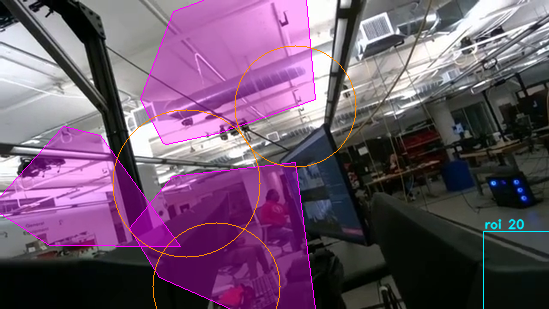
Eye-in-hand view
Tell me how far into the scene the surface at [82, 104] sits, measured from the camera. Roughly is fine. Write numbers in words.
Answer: Eleven feet
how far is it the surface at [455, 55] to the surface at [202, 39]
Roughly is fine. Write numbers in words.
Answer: Sixteen feet
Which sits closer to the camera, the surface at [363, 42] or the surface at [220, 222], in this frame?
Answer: The surface at [220, 222]
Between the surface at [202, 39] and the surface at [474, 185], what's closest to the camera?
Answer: The surface at [202, 39]
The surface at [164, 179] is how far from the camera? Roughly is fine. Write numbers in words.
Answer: Seventeen feet
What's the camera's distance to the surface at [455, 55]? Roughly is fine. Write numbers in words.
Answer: Seventeen feet
